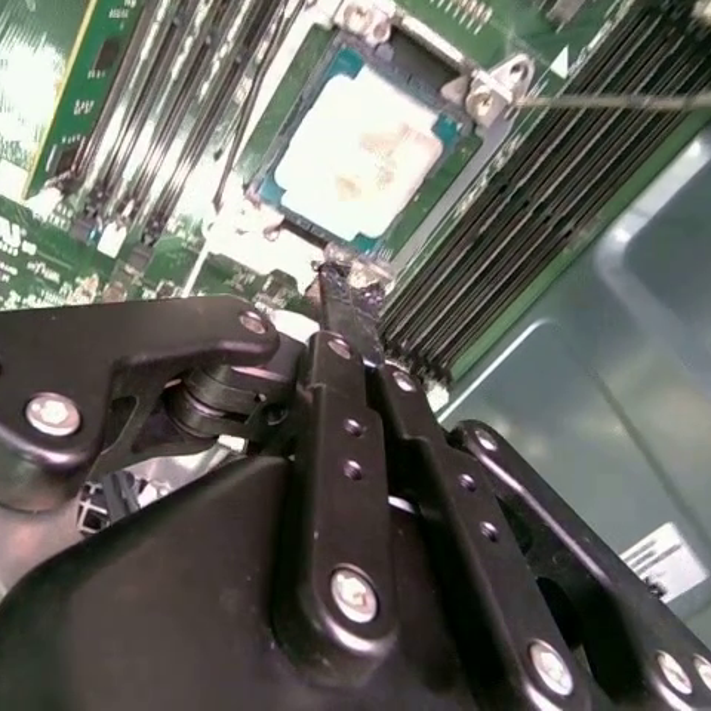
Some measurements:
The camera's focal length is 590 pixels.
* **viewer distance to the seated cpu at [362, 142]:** 184 mm
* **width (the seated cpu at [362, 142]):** 48 mm
